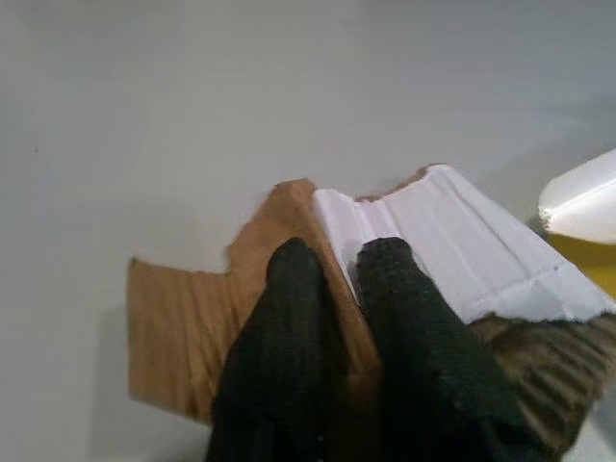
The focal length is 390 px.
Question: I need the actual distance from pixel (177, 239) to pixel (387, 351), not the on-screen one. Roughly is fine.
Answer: around 78 millimetres

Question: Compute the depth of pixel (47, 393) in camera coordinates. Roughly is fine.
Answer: around 91 millimetres

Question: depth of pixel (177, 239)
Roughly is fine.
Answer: around 121 millimetres

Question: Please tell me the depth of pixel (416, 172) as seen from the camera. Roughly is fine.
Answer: around 140 millimetres

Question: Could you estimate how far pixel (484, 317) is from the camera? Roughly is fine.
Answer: around 93 millimetres

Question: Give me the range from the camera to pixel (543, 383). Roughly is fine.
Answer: around 75 millimetres

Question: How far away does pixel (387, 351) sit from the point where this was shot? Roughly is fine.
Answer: around 68 millimetres

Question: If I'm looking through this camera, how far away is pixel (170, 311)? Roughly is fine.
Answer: around 102 millimetres

